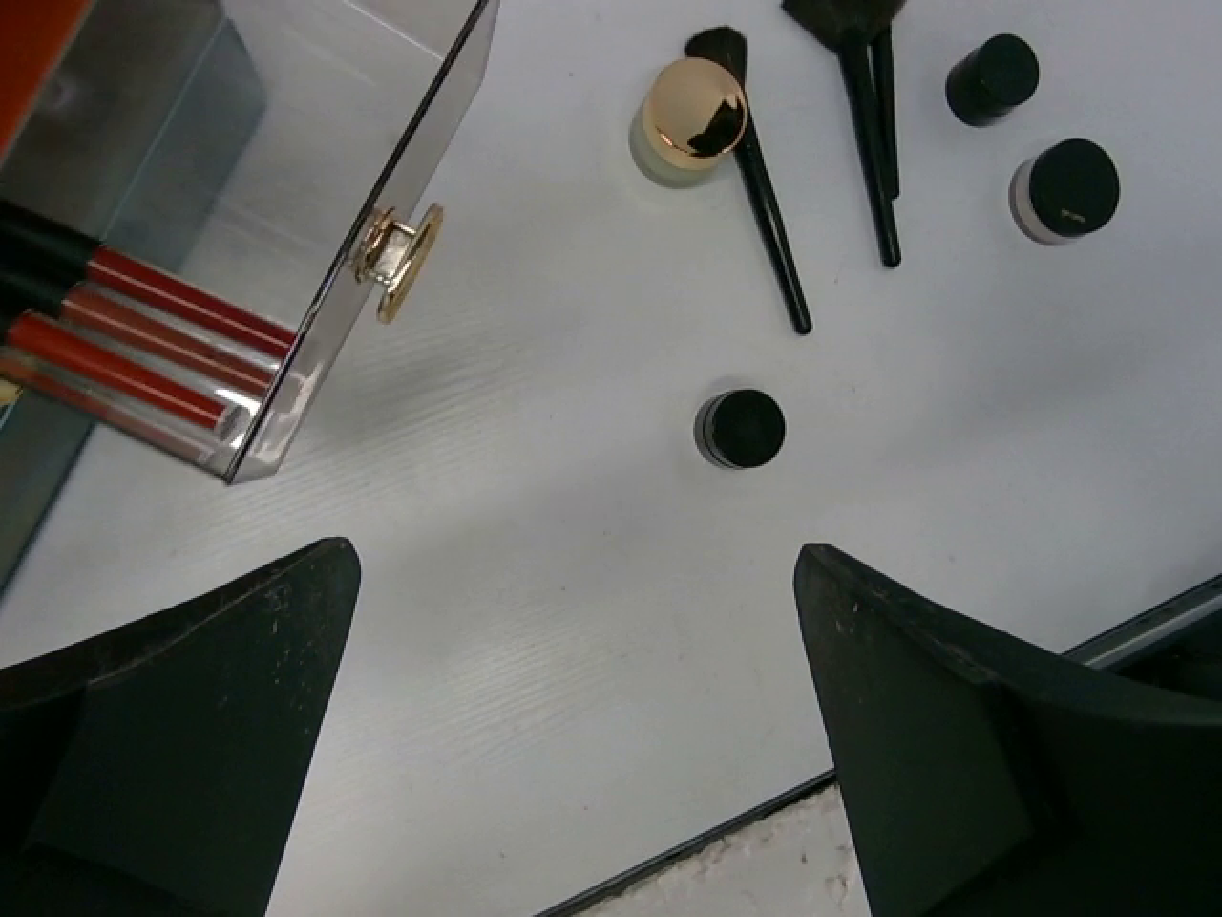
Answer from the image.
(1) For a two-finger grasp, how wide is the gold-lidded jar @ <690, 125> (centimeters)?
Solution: 5.3 cm
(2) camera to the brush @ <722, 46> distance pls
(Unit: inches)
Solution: 17.3 in
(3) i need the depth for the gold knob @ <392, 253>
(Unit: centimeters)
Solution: 22.2 cm
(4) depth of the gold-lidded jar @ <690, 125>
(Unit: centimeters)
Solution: 40.0 cm
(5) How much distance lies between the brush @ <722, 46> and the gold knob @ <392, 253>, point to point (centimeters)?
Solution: 31.7 cm
